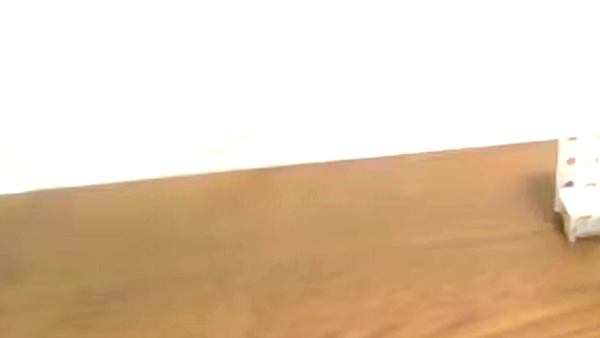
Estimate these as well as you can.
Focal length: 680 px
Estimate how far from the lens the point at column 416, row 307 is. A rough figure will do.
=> 42 cm.
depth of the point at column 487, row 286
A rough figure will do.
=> 43 cm.
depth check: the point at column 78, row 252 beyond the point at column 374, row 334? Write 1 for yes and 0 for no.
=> 1
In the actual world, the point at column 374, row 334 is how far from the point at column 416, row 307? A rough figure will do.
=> 4 cm.
